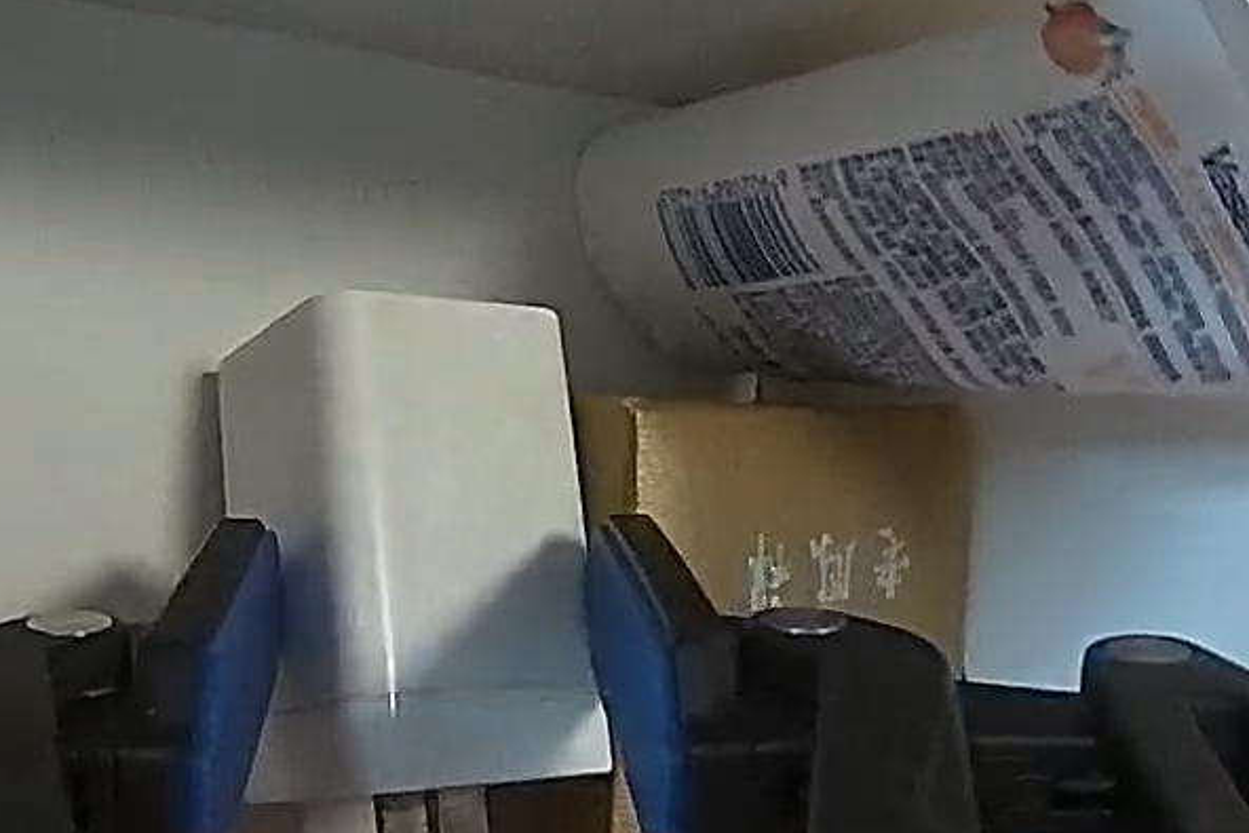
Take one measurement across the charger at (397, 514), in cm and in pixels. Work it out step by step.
True span: about 5.0 cm
Opposite edges: (370, 293), (431, 791)
Apparent span = sqrt((431 - 370)^2 + (791 - 293)^2) = 502 px
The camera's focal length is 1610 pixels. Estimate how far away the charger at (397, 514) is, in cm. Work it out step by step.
Depth = focal length * true span / apparent span = 1610 * 5.0 / 502 = 16.0 cm
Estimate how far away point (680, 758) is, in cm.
10.4
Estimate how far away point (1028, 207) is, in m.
0.169
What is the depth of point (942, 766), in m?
0.084
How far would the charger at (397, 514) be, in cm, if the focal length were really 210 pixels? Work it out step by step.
Depth = focal length * true span / apparent span = 210 * 5.0 / 502 = 2.1 cm
